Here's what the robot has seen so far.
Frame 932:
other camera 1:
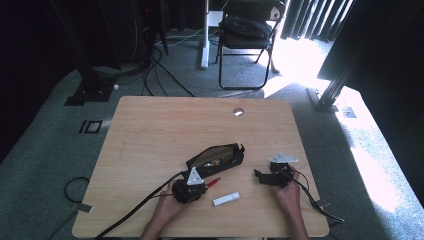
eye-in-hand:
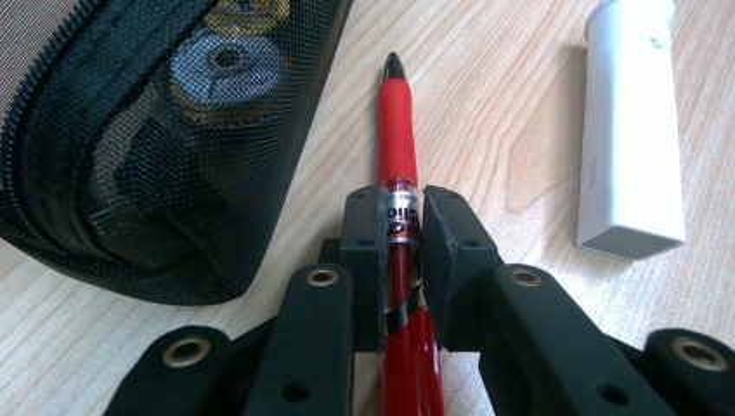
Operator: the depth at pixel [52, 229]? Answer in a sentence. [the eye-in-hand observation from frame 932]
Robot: Its depth is about 6.2 cm.
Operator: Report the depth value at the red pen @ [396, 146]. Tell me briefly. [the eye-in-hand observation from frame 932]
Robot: Somewhere near 10.1 cm.
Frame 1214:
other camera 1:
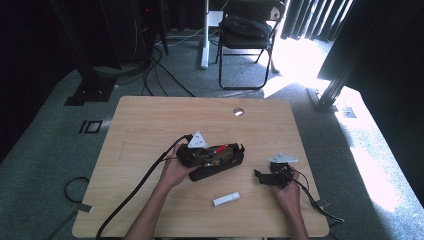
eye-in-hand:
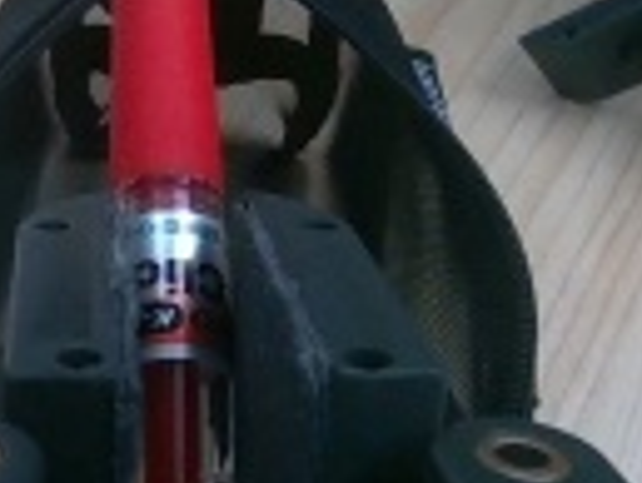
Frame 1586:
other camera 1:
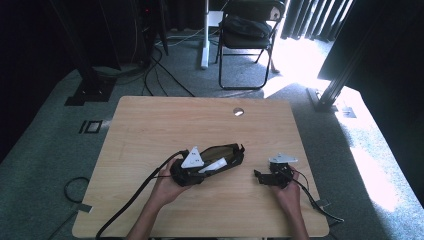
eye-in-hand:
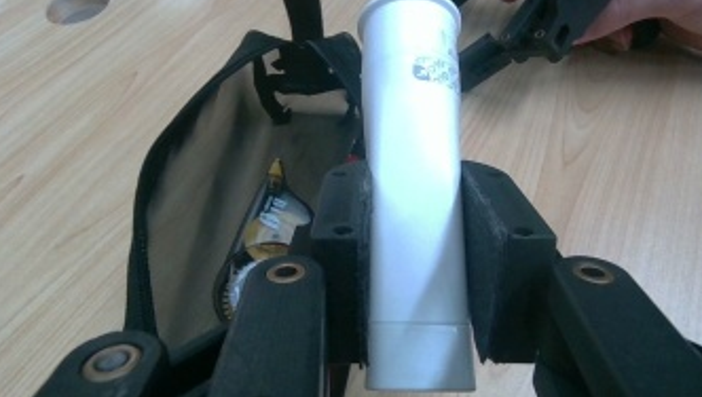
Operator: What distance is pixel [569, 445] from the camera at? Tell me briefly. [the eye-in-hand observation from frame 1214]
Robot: Approximately 7.9 cm.
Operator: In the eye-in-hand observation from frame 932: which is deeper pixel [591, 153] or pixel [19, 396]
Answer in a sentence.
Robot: I think pixel [591, 153].
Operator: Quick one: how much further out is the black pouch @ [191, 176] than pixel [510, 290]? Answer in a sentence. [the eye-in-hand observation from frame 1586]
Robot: The black pouch @ [191, 176] is farther by 12.4 cm.
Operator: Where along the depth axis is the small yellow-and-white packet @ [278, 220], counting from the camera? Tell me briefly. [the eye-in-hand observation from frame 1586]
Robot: Depth: 23.2 cm.
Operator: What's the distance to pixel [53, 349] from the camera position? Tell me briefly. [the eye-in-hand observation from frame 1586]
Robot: 21.6 cm or so.
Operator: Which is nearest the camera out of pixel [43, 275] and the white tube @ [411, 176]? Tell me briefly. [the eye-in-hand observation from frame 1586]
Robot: The white tube @ [411, 176], I think.
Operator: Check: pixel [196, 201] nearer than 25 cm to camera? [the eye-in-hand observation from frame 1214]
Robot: yes
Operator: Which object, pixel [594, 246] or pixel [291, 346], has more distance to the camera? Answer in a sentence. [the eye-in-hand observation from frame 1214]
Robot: Pixel [594, 246] lies farther out.
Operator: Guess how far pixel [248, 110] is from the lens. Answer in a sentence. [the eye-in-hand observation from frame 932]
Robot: That's 6.3 cm.
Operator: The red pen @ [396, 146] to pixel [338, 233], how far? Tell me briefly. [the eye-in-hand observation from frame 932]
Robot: ~3.1 cm
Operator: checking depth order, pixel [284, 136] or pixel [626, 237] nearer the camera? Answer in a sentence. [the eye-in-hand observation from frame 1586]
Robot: Pixel [626, 237] is closer.
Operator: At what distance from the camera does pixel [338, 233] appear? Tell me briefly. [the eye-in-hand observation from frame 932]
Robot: Depth: 11.2 cm.
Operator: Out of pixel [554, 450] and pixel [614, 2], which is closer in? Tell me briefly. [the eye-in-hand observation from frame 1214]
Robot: Pixel [554, 450], by the look of it.
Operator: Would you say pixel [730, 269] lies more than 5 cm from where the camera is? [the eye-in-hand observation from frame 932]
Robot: yes
